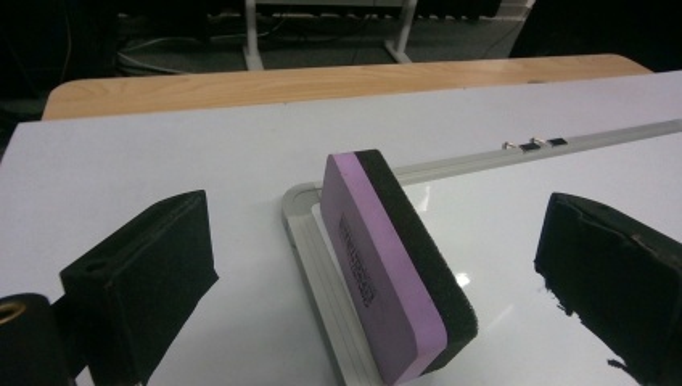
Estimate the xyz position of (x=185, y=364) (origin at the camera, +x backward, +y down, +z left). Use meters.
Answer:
(-0.161, 0.079, 0.072)

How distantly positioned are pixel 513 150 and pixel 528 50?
1.298 meters

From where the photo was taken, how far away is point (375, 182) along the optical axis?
173 mm

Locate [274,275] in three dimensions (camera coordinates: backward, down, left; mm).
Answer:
(-197, 47, 38)

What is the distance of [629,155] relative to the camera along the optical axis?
0.315m

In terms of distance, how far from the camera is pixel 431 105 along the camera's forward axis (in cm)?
34.6

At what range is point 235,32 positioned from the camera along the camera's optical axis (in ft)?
5.785

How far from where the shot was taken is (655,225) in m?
0.255

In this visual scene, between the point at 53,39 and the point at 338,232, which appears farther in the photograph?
the point at 53,39

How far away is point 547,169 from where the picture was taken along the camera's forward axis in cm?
28.3

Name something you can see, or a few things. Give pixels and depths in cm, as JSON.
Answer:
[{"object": "eraser", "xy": [386, 266], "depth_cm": 14.1}]

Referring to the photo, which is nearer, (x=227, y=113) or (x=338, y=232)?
(x=338, y=232)

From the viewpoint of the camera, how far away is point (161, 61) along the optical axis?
58.96 inches

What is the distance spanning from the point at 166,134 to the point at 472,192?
0.767 ft

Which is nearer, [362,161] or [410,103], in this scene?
[362,161]

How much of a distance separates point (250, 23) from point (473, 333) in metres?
1.624

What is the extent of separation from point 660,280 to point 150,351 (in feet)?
0.316

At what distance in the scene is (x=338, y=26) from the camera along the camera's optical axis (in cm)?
199.7
